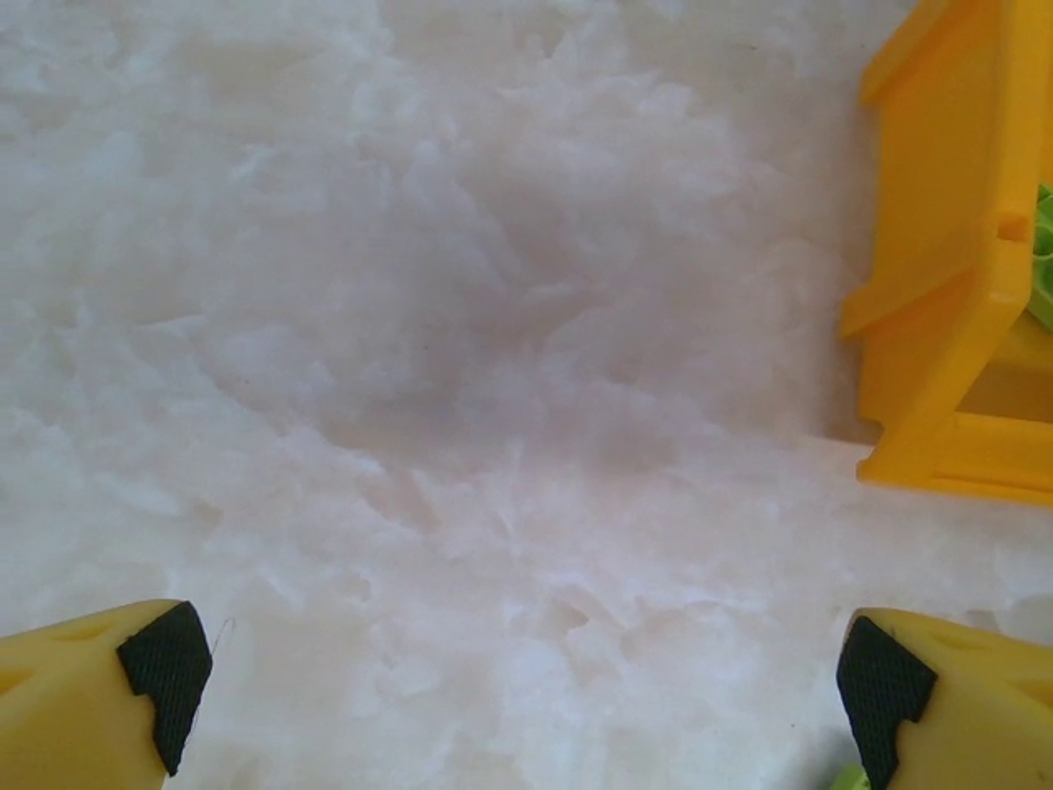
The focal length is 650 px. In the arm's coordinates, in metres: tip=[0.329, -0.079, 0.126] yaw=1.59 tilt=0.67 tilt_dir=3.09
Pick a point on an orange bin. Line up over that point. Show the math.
Orange bin: pixel (956, 385)
Spot straight below the gripper: (501, 584)
Error right in the image ≈ 0.114 m
Error up in the image ≈ 0.053 m
Image right, in the arm's axes = (cos(yaw), sin(yaw)) = (cos(1.59), sin(1.59)) = (-0.019, 1.000)
Image up, in the arm's axes = (-sin(yaw), cos(yaw)) = (-1.000, -0.019)
Move = error right × image right + error up × image up = 0.114 × (-0.019, 1.000) + 0.053 × (-1.000, -0.019) = (-0.055, 0.113) m
New position = tip + move = (0.329, -0.079) + (-0.055, 0.113) = (0.274, 0.034) m
Length of the move = √((-0.055)² + 0.113²) = 0.126 m
Already lined up (within 0.02 m)? 0.126 ≥ 0.02, so no
